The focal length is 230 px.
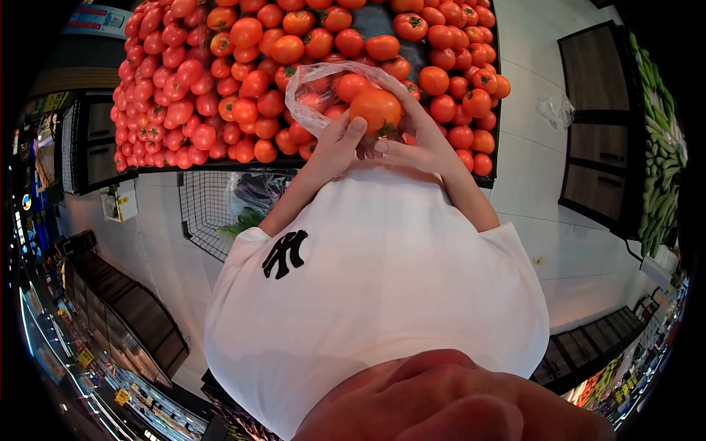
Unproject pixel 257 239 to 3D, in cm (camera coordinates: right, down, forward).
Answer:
(-15.6, 3.5, 35.8)

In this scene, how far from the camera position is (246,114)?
438mm

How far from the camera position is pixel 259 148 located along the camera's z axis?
49.6 centimetres

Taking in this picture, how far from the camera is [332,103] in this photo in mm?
438

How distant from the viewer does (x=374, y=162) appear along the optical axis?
354 millimetres

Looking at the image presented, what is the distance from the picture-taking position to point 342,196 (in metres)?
0.299

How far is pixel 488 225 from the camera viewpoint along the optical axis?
367mm

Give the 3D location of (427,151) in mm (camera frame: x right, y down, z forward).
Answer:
(97, -83, 262)

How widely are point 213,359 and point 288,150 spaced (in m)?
0.469

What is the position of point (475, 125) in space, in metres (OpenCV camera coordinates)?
(0.334, -0.248, 0.500)

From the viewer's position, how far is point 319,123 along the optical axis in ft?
1.143

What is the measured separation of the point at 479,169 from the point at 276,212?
49.4 cm

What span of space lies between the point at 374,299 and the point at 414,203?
0.149m

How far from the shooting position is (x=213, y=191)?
1125mm

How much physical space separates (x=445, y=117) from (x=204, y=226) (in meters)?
1.267

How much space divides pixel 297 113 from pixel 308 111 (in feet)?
0.066

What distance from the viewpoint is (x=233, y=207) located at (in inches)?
45.66

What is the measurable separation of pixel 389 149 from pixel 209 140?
1.646 feet
